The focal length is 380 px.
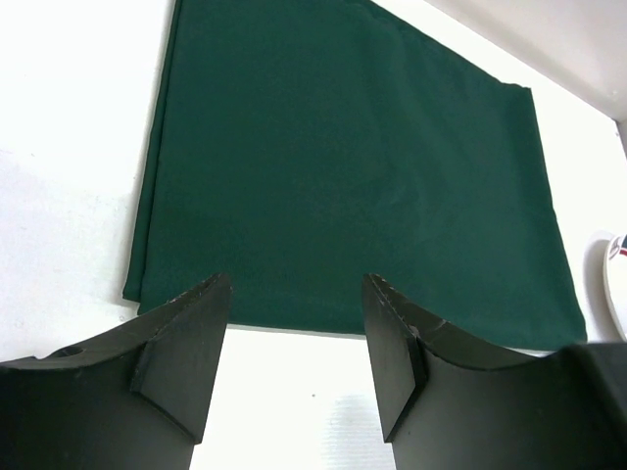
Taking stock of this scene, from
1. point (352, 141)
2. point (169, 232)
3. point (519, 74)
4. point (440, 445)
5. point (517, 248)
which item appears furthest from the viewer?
point (519, 74)

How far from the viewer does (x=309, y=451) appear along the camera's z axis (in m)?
0.251

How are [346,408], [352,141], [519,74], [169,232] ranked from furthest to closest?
[519,74] → [352,141] → [346,408] → [169,232]

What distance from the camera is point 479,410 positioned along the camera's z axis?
5.5 cm

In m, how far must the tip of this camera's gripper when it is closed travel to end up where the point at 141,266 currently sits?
0.129

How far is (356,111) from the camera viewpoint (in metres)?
0.357

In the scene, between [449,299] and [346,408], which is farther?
[449,299]

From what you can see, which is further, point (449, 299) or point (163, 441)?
point (449, 299)

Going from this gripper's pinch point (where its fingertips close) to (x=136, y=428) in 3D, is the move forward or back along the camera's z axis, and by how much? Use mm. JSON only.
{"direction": "back", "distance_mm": 79}

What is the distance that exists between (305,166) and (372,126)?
0.093 m

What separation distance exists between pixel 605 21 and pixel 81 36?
2.163 feet

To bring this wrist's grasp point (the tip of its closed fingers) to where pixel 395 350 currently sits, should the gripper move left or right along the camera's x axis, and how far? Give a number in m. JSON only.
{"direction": "right", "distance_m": 0.026}

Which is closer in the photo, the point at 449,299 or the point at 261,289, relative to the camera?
the point at 261,289

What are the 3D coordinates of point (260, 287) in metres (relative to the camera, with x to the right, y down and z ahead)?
(-0.038, 0.032, 0.263)

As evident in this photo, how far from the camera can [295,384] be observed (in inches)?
10.25

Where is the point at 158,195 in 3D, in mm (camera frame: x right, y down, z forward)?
(-102, -29, 246)

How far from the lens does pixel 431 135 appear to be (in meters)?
0.400

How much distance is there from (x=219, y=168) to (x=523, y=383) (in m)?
0.256

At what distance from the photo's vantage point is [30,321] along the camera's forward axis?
0.659 ft

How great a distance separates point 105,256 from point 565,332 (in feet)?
1.449

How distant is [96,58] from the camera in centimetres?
26.0

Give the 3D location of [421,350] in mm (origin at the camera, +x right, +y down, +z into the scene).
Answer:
(22, 22, 78)

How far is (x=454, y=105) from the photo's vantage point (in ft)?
1.438

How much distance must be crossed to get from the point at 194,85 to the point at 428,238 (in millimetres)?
235

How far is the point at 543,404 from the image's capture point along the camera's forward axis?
42 millimetres

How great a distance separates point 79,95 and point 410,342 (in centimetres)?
26.6

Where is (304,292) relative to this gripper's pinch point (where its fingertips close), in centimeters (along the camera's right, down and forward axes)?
(-0.3, 2.1, 12.9)
